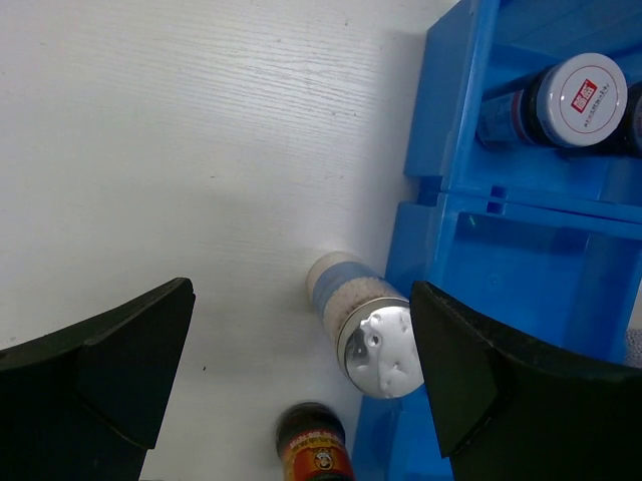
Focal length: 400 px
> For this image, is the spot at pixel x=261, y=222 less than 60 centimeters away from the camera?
yes
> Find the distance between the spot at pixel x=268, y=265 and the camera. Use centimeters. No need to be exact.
35 centimeters
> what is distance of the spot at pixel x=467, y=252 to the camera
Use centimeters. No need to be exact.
38 centimeters
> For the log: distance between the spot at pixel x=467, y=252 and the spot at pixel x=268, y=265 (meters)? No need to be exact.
0.19 meters
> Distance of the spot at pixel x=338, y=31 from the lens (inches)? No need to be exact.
13 inches
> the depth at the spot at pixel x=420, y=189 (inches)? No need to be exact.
14 inches
